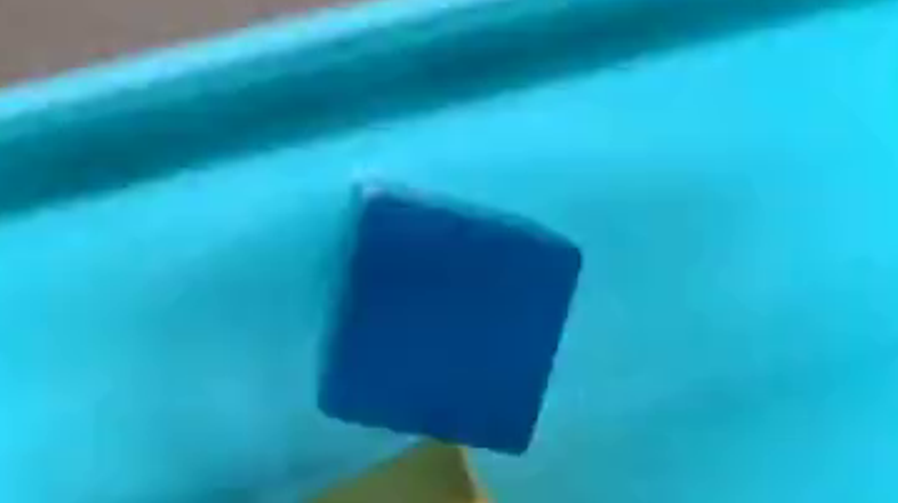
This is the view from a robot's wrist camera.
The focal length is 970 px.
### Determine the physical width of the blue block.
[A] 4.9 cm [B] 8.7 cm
[A]

